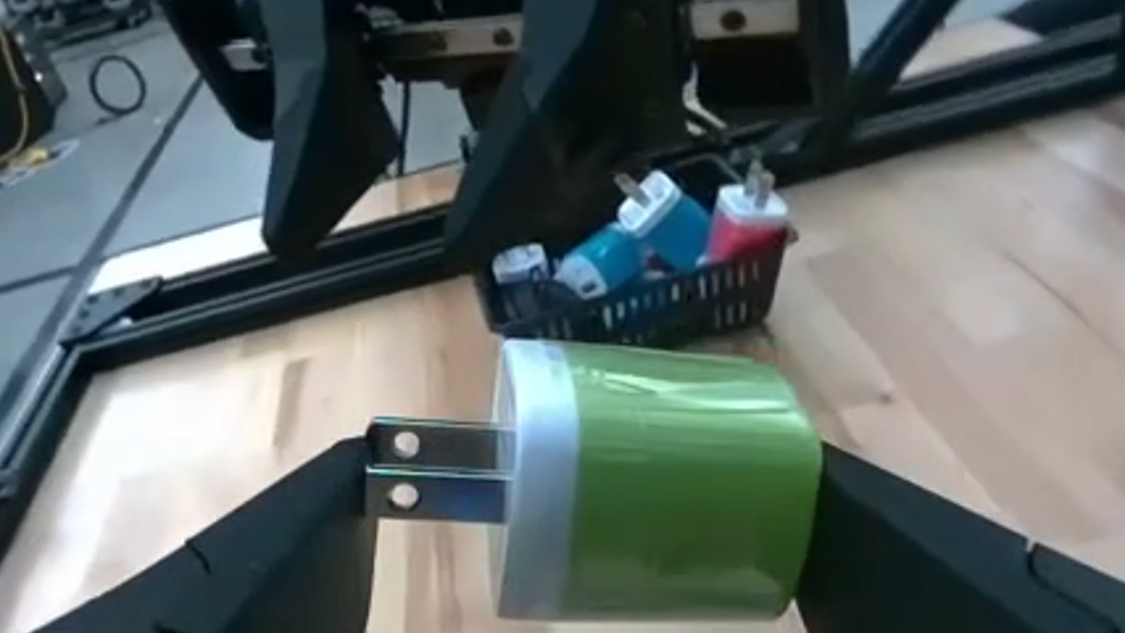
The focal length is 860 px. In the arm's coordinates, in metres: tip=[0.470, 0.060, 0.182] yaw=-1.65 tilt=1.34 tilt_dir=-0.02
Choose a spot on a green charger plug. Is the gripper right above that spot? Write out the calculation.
Green charger plug: pixel (673, 483)
Spot straight below the gripper: (586, 468)
Error right in the image: about 0.010 m
Error up in the image: about -0.018 m
Image right, in the arm's axes = (cos(yaw), sin(yaw)) = (cos(-1.65), sin(-1.65)) = (-0.079, -0.997)
Image up, in the arm's axes = (-sin(yaw), cos(yaw)) = (0.997, -0.079)
Move = error right * image right + error up * image up = 0.010 * (-0.079, -0.997) + (-0.018) * (0.997, -0.079) = (-0.019, -0.009) m
New position = tip + move = (0.470, 0.060) + (-0.019, -0.009) = (0.451, 0.051) m
Length of the move = sqrt((-0.019)^2 + (-0.009)^2) = 0.021 m
Lined up (within 0.02 m)? 0.021 >= 0.02, so no
